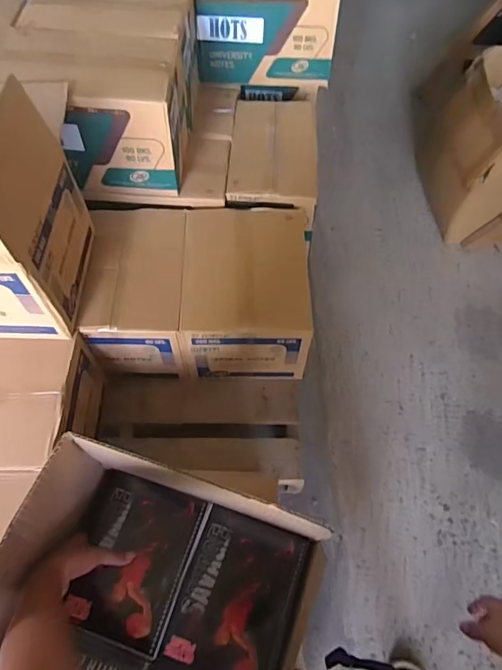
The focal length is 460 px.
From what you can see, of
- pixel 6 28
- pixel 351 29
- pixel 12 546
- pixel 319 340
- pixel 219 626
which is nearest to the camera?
pixel 12 546

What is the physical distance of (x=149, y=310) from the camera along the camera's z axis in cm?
117.7

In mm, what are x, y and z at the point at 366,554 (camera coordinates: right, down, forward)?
(321, 607, 1278)

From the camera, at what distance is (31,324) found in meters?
1.027

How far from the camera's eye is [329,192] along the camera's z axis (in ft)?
6.096

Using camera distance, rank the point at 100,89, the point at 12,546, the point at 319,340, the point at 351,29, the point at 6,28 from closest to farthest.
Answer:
1. the point at 12,546
2. the point at 100,89
3. the point at 6,28
4. the point at 319,340
5. the point at 351,29

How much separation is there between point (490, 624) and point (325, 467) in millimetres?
840

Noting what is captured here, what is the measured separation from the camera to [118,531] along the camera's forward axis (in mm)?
656

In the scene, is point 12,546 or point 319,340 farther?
point 319,340

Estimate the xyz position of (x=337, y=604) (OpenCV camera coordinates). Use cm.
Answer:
(22.5, 70.5, 120.6)

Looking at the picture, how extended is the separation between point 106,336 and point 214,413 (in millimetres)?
408

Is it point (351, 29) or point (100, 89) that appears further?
point (351, 29)

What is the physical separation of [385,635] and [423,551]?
240 mm

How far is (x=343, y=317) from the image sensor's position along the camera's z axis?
1719 mm

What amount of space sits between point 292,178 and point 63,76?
655 mm

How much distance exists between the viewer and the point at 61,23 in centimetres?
122.8

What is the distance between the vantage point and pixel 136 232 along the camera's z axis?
129.8 cm

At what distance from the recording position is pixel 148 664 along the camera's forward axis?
0.578 m

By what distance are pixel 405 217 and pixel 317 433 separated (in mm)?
990

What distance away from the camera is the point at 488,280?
1802 millimetres

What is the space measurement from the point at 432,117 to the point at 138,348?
2043mm

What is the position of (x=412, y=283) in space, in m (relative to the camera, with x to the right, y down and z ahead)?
(0.629, -0.202, 1.792)

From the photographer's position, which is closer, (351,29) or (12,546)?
(12,546)
